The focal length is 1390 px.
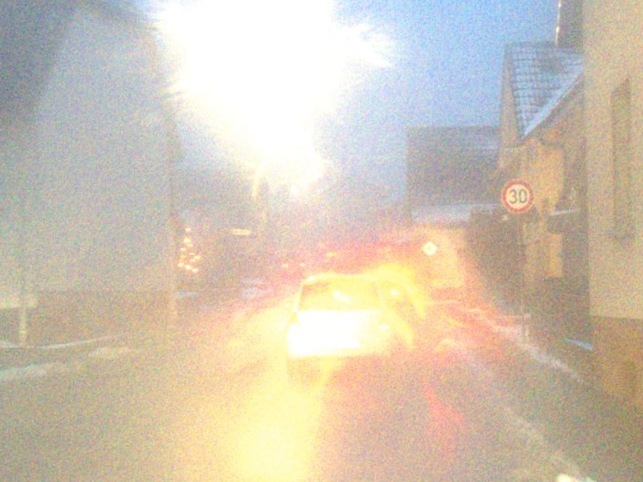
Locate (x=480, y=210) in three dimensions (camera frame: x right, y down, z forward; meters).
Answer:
(2.89, -0.51, 25.73)

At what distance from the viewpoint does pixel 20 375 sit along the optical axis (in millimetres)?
20378

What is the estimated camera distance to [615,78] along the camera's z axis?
14.7m

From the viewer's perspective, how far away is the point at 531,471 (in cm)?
1026

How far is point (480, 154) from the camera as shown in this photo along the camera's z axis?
25634 millimetres

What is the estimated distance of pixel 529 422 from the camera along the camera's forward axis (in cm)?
1265

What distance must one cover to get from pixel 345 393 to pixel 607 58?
635cm

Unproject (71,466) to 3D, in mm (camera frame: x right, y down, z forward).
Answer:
(-1945, 1675, 10680)

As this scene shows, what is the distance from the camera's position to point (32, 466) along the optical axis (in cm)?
1049

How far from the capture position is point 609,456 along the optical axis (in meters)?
10.3

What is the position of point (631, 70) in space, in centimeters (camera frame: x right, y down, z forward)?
(299, -157, 1373)

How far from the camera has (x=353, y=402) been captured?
756 inches

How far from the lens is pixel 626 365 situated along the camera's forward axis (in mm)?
14430
